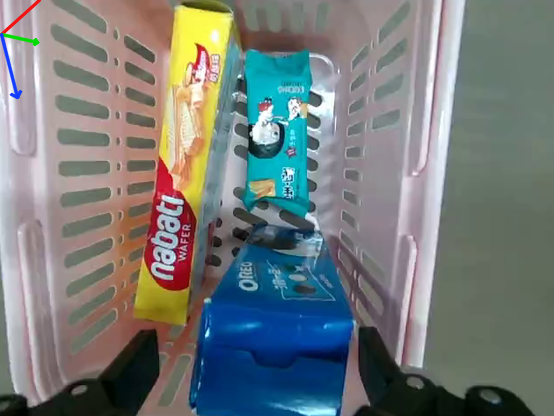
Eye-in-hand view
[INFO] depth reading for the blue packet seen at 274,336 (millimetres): 134
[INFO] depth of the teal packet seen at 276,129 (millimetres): 258
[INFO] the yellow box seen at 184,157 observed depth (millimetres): 203
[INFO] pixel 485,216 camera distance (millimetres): 299
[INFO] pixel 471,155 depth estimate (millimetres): 292
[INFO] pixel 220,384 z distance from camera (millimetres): 136
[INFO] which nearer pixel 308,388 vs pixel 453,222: pixel 308,388
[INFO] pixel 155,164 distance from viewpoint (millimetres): 282
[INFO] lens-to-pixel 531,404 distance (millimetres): 323
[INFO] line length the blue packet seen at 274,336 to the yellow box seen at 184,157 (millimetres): 119
